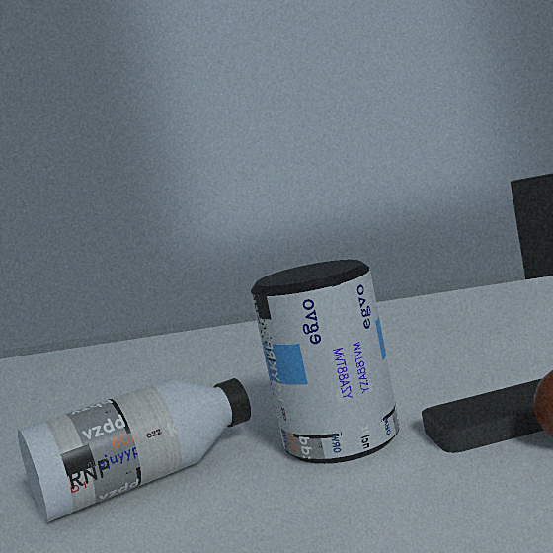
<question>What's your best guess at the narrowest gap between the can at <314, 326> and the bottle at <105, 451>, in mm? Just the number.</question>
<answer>22</answer>
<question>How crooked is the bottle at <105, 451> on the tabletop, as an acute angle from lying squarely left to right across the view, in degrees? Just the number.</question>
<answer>29</answer>
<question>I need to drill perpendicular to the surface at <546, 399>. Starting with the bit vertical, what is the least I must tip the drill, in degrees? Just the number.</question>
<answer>64</answer>
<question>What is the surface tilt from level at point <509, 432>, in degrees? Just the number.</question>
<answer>90</answer>
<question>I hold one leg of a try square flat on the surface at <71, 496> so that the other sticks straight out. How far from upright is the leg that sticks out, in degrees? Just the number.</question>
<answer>67</answer>
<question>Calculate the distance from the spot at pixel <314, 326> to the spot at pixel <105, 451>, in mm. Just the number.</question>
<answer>142</answer>
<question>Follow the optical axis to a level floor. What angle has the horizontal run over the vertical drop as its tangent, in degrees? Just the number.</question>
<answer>81</answer>
